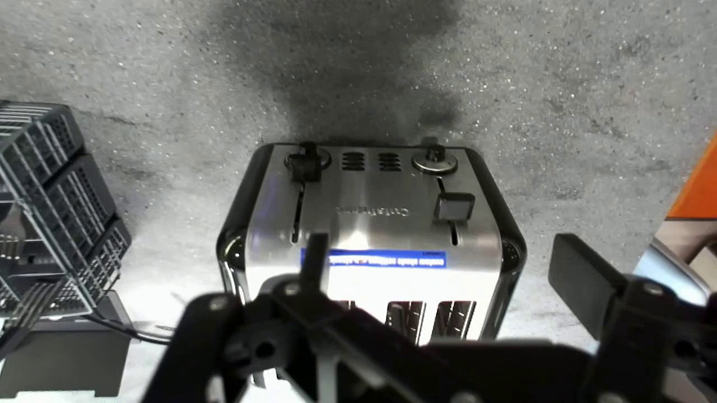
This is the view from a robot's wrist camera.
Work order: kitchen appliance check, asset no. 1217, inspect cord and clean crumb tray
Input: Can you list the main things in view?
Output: Toaster, cutlery basket, forks, grey surface, black gripper
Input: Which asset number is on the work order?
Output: 1217
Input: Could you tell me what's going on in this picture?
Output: A black gripper hovers over a shiny metal toaster on a speckled grey surface, with a dark rack holding cutlery off to the left.
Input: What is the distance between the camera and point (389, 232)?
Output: Relative to the camera, point (389, 232) sits at a depth of 35.2 cm.
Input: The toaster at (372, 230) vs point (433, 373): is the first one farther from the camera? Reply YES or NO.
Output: YES
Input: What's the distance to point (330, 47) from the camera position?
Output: Point (330, 47) lies at roughly 42.5 cm from the camera.
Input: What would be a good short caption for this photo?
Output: Gripper above a toaster
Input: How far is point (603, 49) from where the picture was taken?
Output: From the lens, point (603, 49) is about 44.0 cm away.
